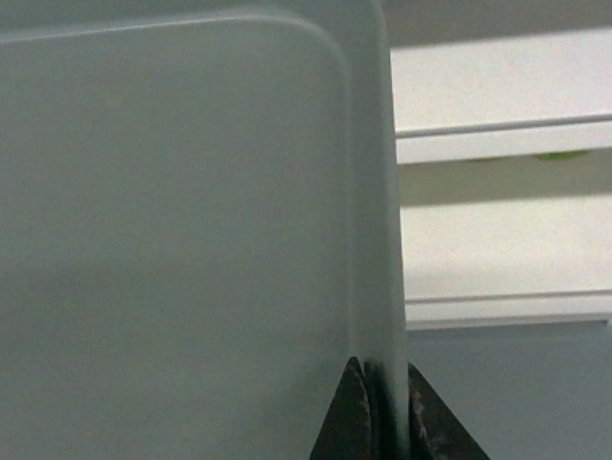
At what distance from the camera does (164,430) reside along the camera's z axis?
10.5 cm

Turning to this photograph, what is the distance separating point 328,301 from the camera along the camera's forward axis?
11.1cm

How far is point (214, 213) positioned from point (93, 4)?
0.059 metres

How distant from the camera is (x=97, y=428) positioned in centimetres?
10.7

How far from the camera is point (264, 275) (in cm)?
11.7

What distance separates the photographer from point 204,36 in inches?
5.71

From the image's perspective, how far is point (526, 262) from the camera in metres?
0.823

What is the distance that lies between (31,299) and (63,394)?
21 millimetres

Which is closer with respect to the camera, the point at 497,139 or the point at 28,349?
the point at 28,349

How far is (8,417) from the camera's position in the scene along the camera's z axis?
0.363 feet

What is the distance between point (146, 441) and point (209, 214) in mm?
44

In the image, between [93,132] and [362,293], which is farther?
[93,132]

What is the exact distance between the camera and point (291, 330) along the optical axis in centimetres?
11.0

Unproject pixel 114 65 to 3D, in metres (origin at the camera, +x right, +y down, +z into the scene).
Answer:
(-0.043, -0.037, 0.146)

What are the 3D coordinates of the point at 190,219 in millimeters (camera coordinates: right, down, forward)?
(-23, -2, 126)

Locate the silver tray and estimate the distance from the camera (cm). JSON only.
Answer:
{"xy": [81, 274], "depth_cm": 12.3}

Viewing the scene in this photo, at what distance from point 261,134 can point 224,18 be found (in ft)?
0.106
